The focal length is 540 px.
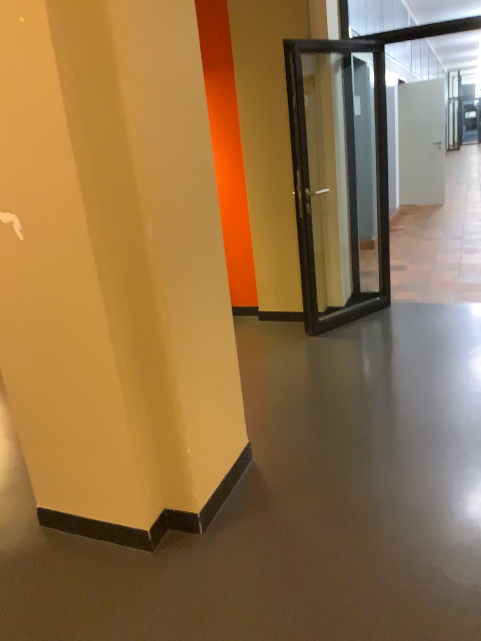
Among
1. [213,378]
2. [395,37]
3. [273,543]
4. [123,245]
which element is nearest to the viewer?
[123,245]

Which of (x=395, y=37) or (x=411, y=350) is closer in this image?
(x=411, y=350)

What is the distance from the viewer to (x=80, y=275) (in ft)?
5.68

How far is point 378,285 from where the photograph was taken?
442 centimetres

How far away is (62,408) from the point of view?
1.98 meters

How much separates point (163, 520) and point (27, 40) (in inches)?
68.1

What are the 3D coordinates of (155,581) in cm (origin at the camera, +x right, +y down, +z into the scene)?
(-29, 93, 187)

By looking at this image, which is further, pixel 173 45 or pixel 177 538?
pixel 177 538

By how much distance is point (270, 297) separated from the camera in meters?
4.42

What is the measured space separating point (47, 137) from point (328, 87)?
278 centimetres

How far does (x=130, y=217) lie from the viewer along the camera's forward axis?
5.76ft

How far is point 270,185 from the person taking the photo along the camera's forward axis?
411cm

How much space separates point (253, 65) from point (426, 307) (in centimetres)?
230

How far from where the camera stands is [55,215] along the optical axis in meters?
1.70

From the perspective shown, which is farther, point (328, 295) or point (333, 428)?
point (328, 295)

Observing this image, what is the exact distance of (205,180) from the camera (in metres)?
2.11

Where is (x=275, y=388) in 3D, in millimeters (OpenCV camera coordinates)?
(218, 449, 3229)

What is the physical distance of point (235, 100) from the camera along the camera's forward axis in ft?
13.1

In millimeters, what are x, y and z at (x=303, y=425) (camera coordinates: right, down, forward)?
(329, 580, 2773)

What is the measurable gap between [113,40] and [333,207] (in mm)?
2835

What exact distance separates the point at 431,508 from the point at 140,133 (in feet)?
5.66

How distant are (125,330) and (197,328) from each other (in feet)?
1.05

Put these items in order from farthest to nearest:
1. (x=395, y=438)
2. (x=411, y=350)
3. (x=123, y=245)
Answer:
1. (x=411, y=350)
2. (x=395, y=438)
3. (x=123, y=245)
